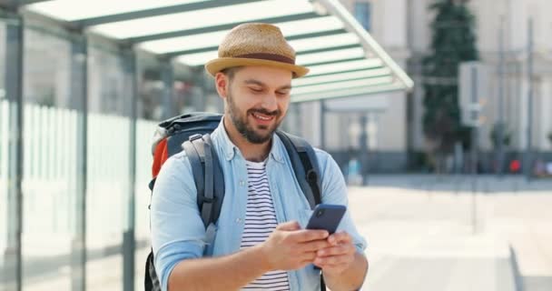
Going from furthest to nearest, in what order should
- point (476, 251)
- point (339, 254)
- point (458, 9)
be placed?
point (458, 9)
point (476, 251)
point (339, 254)

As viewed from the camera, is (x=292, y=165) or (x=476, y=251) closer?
(x=292, y=165)

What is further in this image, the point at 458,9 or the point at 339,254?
the point at 458,9

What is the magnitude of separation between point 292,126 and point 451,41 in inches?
1799

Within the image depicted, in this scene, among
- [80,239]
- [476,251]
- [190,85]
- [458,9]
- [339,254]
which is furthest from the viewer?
[458,9]

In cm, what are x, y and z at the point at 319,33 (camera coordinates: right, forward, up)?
(30, 701, 77)

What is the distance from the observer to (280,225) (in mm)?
2367

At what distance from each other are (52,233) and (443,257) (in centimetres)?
762

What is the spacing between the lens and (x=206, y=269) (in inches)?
97.9

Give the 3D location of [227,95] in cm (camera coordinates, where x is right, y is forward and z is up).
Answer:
(-13, 276, 13)

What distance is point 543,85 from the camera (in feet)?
198

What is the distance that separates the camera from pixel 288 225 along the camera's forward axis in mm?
2352

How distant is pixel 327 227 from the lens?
236cm

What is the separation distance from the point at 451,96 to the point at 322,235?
5798cm

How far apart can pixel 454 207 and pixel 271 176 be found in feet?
77.1

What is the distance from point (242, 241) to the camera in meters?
2.70

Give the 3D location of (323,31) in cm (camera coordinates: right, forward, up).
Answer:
(32, 694, 77)

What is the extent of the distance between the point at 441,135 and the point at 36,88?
54.1 m

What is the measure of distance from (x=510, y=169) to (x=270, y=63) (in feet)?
189

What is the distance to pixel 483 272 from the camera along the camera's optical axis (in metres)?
11.3

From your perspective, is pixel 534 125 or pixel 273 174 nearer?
pixel 273 174

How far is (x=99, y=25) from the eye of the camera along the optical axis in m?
6.66

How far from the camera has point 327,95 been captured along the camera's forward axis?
10195mm
